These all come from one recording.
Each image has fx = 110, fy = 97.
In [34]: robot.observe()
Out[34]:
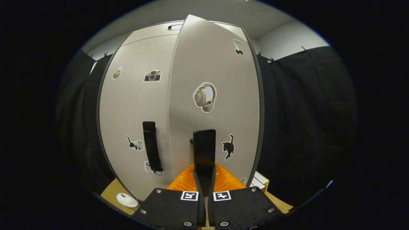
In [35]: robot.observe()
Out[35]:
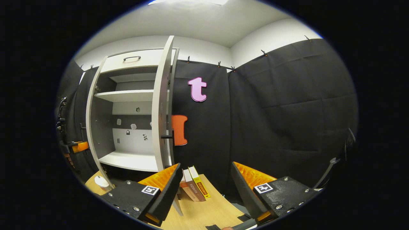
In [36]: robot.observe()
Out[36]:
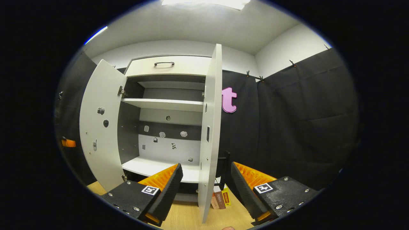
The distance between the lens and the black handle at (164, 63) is 35.6 cm.
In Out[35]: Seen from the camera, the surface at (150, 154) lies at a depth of 50.8 cm.
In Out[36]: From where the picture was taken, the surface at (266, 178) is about 7.8 cm away.
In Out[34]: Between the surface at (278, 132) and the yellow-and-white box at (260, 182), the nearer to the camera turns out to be the yellow-and-white box at (260, 182).
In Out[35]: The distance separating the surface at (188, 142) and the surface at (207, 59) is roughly 119.6 cm.
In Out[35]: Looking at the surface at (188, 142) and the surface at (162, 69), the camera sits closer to the surface at (162, 69).
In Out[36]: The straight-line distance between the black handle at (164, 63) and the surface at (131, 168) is 57.2 cm.
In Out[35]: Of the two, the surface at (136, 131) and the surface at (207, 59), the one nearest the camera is the surface at (136, 131).
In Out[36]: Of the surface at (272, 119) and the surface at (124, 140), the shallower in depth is the surface at (124, 140).
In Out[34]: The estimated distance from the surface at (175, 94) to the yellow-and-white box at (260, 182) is 23.5 cm.
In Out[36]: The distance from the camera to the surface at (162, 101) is 35.4 cm.
